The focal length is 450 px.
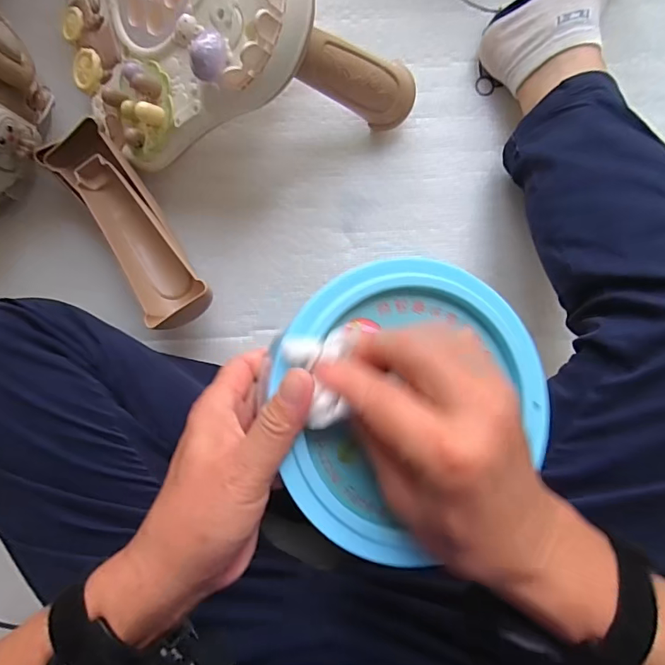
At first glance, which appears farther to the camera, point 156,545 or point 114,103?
point 114,103

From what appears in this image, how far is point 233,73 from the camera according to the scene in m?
0.385

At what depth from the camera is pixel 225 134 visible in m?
0.541

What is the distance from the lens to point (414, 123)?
56.0 centimetres

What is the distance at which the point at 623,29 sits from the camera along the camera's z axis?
0.591 metres

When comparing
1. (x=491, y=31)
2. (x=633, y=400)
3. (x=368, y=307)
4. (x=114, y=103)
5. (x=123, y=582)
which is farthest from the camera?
(x=491, y=31)

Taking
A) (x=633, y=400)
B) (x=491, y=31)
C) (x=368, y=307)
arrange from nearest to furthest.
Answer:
(x=368, y=307) → (x=633, y=400) → (x=491, y=31)

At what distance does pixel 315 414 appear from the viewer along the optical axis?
0.233 metres

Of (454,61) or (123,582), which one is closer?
(123,582)

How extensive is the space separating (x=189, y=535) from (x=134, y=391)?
0.211 meters

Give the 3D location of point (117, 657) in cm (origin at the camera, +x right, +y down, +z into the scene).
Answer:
(-10.7, 16.1, 22.4)

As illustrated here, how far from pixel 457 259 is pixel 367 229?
0.116m

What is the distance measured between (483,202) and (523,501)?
43.3 centimetres

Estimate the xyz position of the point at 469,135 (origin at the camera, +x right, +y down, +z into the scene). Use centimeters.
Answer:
(16.9, -24.4, 56.0)

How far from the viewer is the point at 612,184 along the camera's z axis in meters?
0.377

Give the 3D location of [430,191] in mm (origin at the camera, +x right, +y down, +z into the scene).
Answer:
(121, -174, 561)

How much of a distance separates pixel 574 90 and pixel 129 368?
0.508m

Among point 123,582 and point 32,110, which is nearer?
point 123,582

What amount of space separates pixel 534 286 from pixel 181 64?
44.6 centimetres

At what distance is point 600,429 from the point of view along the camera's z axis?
0.322 m

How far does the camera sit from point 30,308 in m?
0.396

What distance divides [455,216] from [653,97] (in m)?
0.303

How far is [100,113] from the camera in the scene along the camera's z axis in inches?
19.90
